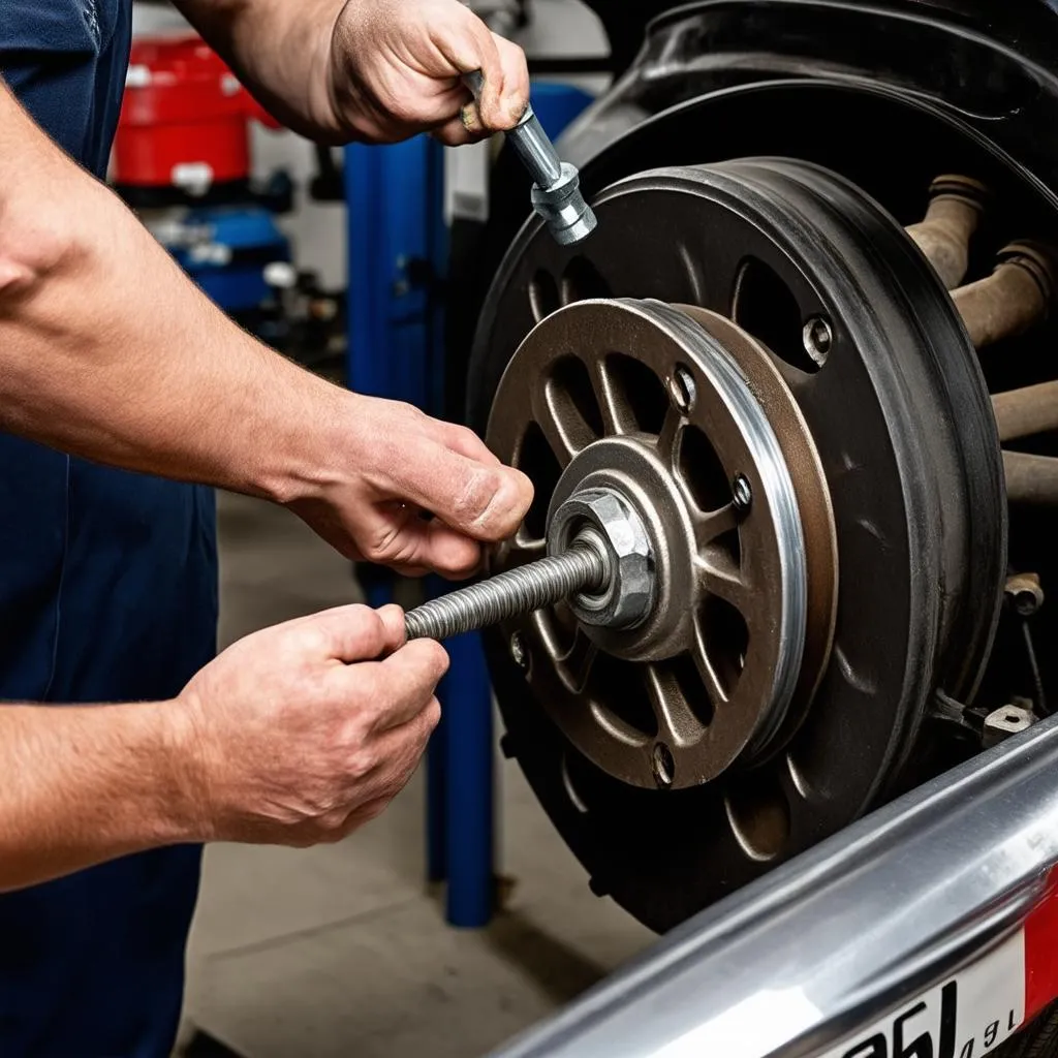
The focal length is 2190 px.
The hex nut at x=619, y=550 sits 1.23 m from the camera.
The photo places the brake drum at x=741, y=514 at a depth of 1.20 m.
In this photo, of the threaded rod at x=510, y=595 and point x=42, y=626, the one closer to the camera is the threaded rod at x=510, y=595.
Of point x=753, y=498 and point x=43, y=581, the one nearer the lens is point x=753, y=498.
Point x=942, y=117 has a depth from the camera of 1.21 m.
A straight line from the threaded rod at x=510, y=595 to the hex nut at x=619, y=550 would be 0.07 m long.
